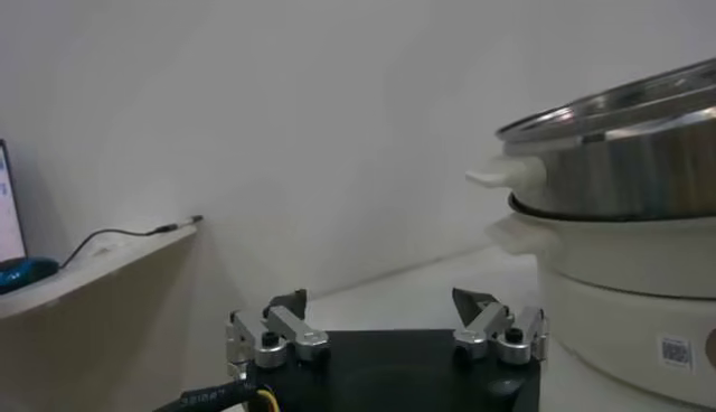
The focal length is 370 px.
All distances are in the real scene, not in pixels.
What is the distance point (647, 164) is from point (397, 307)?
40.2 centimetres

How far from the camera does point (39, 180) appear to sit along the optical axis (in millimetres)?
704

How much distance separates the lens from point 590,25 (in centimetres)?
61.3

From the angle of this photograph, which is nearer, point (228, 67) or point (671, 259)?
point (671, 259)

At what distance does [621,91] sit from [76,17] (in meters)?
0.862

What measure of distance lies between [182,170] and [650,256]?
69.8 centimetres

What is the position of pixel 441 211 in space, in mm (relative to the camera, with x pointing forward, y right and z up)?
(681, 148, -3)

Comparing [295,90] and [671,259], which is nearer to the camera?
[671,259]

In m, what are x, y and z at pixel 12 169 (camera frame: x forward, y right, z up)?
(0.705, -0.675, 0.077)

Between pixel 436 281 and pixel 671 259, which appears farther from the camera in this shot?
pixel 436 281

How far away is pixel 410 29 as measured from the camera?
62.4 centimetres

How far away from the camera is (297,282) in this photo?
0.717m

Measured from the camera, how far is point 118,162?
690mm

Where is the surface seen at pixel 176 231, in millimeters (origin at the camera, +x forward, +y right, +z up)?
(648, -328, -38)

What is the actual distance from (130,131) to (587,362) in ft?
2.546

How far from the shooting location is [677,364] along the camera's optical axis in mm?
246

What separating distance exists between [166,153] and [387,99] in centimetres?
42.3

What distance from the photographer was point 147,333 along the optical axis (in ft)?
2.464

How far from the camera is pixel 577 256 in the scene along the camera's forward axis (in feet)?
0.939

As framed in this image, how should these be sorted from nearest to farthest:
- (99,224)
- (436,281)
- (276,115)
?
(436,281) < (276,115) < (99,224)

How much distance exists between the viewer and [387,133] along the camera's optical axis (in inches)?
25.92

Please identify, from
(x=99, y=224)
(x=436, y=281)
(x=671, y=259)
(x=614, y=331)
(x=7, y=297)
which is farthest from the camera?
(x=99, y=224)

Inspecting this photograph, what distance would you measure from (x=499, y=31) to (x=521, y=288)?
1.397 feet
